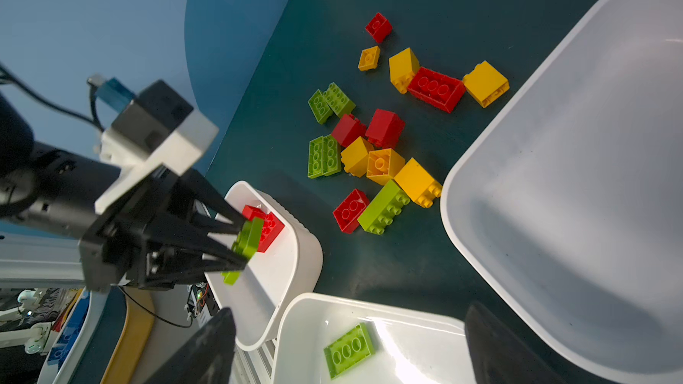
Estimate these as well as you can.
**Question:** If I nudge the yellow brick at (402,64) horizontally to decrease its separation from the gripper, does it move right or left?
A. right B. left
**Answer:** B. left

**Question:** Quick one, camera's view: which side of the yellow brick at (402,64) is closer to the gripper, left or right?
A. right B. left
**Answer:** B. left

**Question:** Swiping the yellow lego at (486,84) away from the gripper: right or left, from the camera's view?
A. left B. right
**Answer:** B. right

